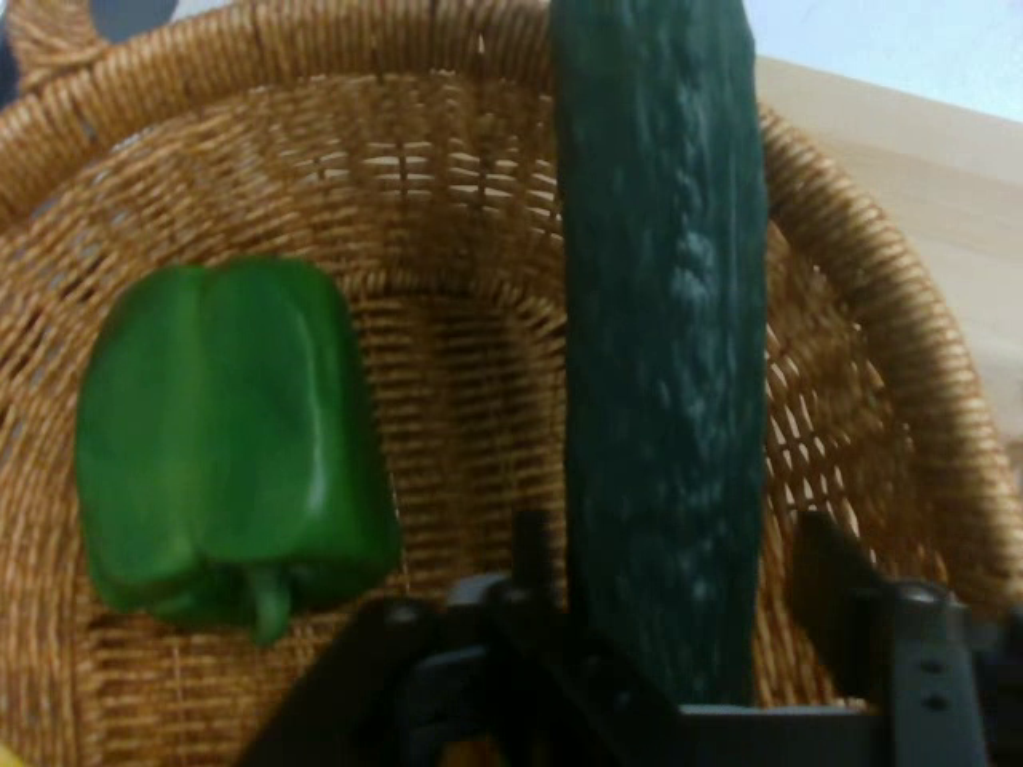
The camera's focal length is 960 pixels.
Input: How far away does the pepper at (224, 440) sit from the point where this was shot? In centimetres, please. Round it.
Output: approximately 21 centimetres
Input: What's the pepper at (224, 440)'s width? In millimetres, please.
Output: approximately 67 millimetres
